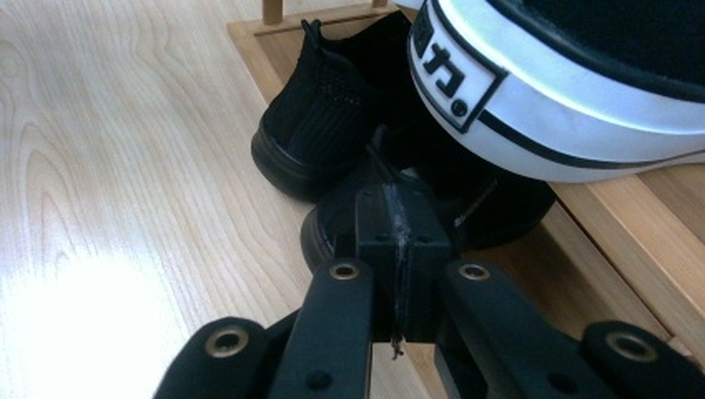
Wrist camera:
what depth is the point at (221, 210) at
27.5 cm
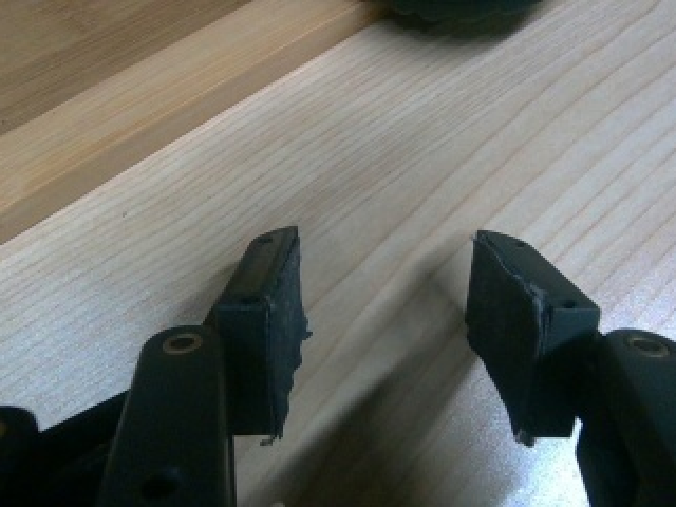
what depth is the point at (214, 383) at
6.1 cm
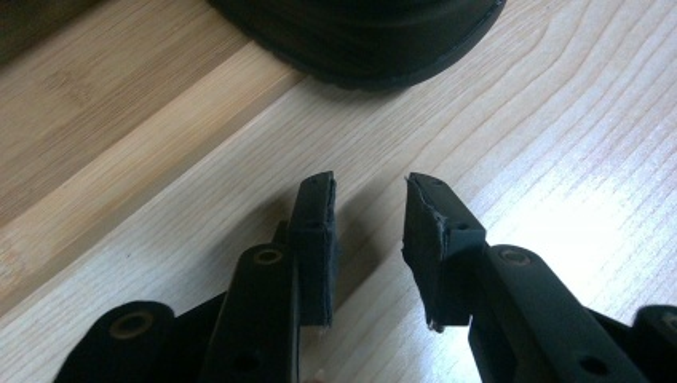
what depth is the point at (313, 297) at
7.6 cm
